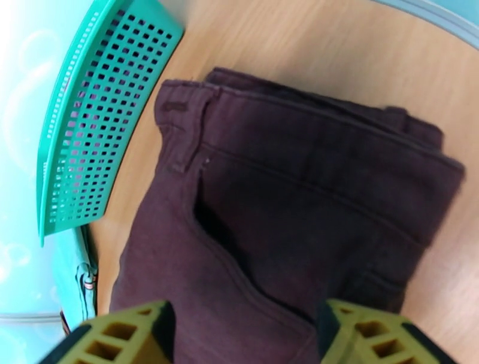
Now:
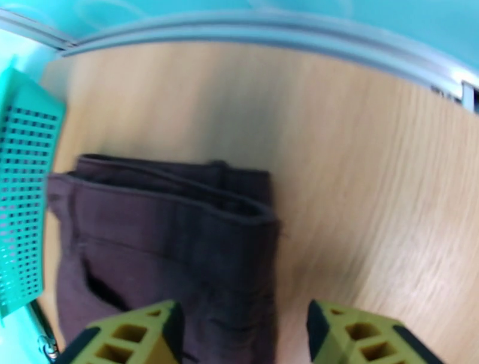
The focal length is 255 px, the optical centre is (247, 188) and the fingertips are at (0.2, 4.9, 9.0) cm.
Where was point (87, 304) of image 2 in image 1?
[181, 235]
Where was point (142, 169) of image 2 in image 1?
[304, 96]
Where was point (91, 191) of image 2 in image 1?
[245, 101]
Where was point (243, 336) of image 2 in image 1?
[398, 294]
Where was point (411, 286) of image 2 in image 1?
out of view
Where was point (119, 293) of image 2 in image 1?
[230, 228]
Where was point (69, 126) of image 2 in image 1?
[184, 52]
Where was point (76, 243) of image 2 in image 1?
[196, 159]
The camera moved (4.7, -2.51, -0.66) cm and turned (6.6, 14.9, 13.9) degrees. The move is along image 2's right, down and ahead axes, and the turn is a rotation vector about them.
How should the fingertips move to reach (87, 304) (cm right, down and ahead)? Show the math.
Match in image 1: (181, 235)
Lens distortion: too large to triangulate
Depth ≈ 13.7 cm
Right of the camera ≈ -11.5 cm
Down from the camera ≈ 8.3 cm
Offset = (right, down, depth) − fingertips = (-11.5, 8.3, 13.7) − (0.2, 4.9, 9.0) = (-11.7, 3.4, 4.7) cm
Would closing now pinch that exact spot? no
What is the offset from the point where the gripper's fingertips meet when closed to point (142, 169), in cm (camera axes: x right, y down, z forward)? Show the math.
Match in image 1: (304, 96)
Lens distortion: too large to triangulate
Depth ≈ 13.8 cm
Right of the camera ≈ -6.1 cm
Down from the camera ≈ -1.1 cm
Offset = (right, down, depth) − fingertips = (-6.1, -1.1, 13.8) − (0.2, 4.9, 9.0) = (-6.3, -6.0, 4.8) cm
Would closing now pinch that exact spot? no
